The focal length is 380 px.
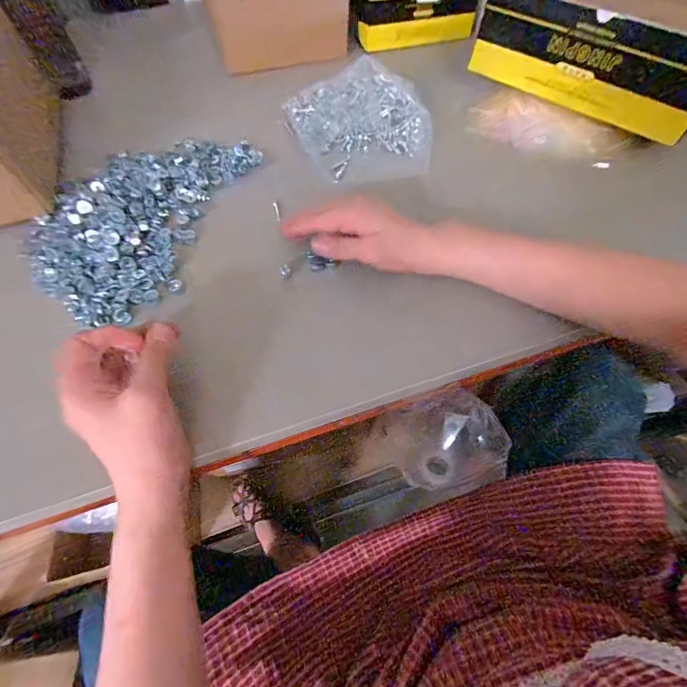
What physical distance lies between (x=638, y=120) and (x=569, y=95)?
89 millimetres

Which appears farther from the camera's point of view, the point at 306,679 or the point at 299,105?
the point at 299,105

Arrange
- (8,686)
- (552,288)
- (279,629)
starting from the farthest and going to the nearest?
(8,686) > (279,629) > (552,288)

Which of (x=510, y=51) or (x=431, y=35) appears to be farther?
(x=431, y=35)

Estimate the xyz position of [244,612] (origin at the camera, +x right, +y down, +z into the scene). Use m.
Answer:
(-0.108, 0.292, 0.411)

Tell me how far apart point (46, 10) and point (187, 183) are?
380 mm

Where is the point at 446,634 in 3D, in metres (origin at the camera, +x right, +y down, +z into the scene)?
(0.103, 0.293, 0.382)

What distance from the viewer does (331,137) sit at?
0.525m

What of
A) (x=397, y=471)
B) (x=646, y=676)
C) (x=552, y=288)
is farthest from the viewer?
(x=397, y=471)

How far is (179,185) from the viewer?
46.7cm

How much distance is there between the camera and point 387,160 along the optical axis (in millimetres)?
504

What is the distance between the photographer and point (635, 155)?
1.530ft

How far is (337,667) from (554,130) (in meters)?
0.691

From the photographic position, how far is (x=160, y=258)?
16.01 inches

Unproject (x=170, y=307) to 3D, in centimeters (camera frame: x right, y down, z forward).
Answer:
(-17.4, -3.7, 38.1)

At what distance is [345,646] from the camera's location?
39.9 cm

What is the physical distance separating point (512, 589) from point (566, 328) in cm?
27.5

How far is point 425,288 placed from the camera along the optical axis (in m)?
0.396

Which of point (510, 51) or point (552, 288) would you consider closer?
point (552, 288)

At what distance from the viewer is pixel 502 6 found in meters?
0.496

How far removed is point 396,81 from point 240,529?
644 mm

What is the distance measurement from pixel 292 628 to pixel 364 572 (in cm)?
9.7

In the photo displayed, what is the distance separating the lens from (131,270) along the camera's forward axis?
395 millimetres
